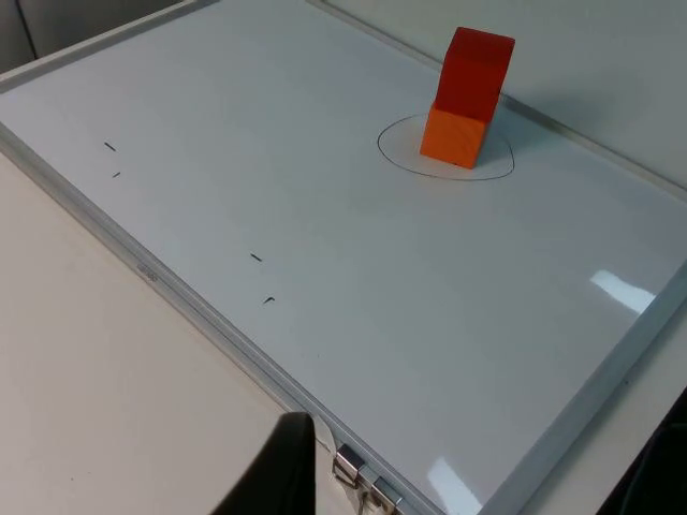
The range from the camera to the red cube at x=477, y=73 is 52.3 centimetres.
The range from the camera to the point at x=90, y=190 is 54.4 centimetres.
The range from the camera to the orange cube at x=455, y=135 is 56.5 centimetres.
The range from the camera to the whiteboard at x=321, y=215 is 53.8 centimetres.
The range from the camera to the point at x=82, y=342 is 45.2 centimetres.
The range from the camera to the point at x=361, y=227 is 53.0 centimetres.
